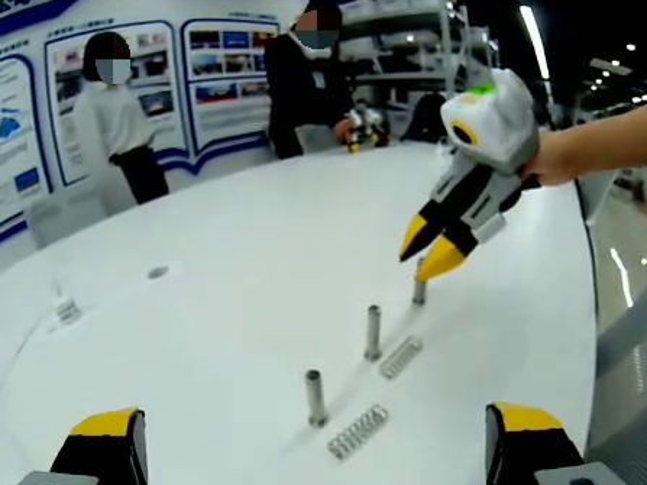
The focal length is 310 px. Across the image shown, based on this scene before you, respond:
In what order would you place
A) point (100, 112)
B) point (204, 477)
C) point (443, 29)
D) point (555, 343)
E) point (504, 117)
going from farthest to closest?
1. point (443, 29)
2. point (100, 112)
3. point (555, 343)
4. point (504, 117)
5. point (204, 477)

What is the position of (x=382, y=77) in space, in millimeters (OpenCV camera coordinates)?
(473, -1304, 2140)

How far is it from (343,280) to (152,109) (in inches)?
82.50

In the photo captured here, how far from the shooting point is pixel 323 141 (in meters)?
1.527

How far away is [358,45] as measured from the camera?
297.9 centimetres

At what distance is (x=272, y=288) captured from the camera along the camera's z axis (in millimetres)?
399

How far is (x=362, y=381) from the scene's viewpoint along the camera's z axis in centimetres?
25.3

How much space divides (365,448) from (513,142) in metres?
0.266

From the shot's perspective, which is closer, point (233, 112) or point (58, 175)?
point (58, 175)

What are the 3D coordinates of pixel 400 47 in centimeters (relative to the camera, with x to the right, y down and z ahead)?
(94.6, -238.8, 310.8)

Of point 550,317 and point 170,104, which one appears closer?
point 550,317

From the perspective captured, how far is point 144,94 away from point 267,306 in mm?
2093

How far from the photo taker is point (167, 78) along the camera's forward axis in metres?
1.778

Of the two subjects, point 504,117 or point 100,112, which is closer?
point 504,117

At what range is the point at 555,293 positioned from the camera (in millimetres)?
335

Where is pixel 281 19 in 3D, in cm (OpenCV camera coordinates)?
(-35.8, -209.3, 229.4)

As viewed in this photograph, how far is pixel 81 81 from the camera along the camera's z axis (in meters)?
1.300

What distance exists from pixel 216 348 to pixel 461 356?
25.3cm

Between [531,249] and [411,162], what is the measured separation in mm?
750

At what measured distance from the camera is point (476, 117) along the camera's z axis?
0.209 meters

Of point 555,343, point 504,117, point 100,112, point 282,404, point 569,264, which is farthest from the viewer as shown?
point 100,112

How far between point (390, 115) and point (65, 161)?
2499mm

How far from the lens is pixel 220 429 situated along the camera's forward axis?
20.9 centimetres
